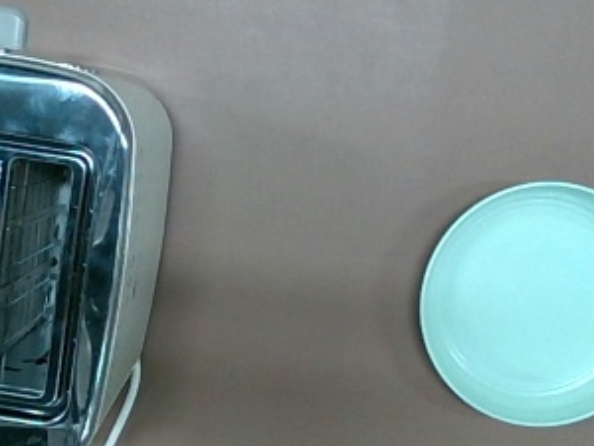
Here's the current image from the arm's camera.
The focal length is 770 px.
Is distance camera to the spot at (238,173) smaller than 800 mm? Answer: Yes
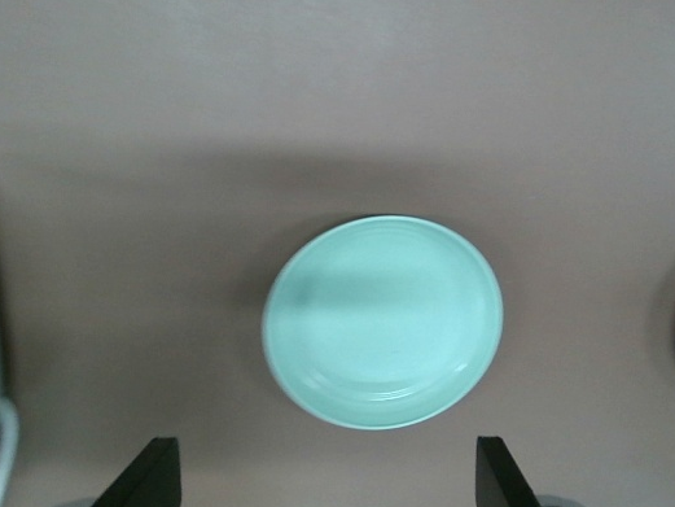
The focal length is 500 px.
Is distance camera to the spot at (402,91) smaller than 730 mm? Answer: Yes
